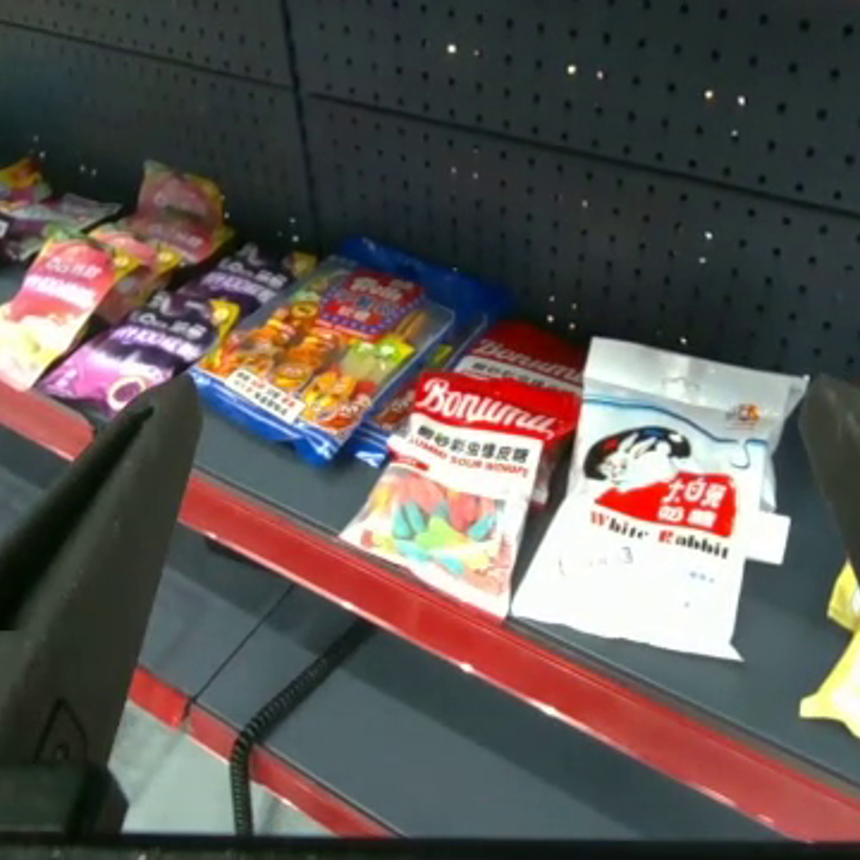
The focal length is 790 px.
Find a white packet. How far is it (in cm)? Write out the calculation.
Location: (634, 576)
Edge pixels: (569, 476), (755, 520)
Size in the image = sqrt((755 - 569)**2 + (520 - 476)**2) = 191 px
Physical size ~ 12.3 cm
Depth = focal length * physical size / size in the image = 790 * 12.3 / 191 = 50.9 cm
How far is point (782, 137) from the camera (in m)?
0.521
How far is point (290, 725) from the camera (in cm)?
87.5
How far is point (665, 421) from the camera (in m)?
0.561
